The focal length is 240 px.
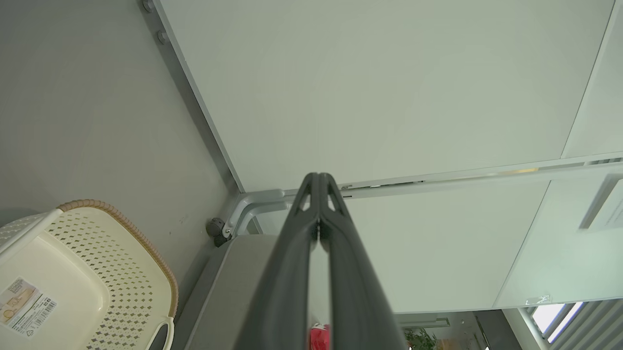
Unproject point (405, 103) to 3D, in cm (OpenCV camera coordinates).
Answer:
(27.7, -18.8, 71.1)

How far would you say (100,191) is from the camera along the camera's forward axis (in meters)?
0.482

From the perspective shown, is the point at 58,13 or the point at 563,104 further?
the point at 563,104

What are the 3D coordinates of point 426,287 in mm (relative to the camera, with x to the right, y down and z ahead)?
(605, 642, 1246)

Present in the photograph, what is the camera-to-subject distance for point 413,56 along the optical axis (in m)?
0.636

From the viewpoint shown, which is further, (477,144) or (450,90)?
(477,144)

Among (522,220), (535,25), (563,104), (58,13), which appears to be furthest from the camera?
(522,220)

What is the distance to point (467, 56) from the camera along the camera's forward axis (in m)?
0.623

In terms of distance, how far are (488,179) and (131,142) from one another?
3.674 feet

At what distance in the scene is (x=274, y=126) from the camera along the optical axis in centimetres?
78.3

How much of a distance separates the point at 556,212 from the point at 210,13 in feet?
4.605

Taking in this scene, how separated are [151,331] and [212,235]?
0.406 meters

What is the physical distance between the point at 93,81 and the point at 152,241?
394 millimetres

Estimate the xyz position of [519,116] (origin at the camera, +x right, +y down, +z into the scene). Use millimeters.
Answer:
(627, -150, 703)

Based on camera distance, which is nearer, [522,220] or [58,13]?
[58,13]

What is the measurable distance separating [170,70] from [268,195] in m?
0.537

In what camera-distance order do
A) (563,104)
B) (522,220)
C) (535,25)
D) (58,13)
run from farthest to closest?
(522,220)
(563,104)
(535,25)
(58,13)

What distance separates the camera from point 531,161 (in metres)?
0.789

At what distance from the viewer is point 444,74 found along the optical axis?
65.5 centimetres

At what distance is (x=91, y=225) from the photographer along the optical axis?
0.371 meters

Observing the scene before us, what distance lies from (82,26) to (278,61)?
440mm

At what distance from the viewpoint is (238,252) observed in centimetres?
71.6

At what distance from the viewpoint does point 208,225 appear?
2.665ft
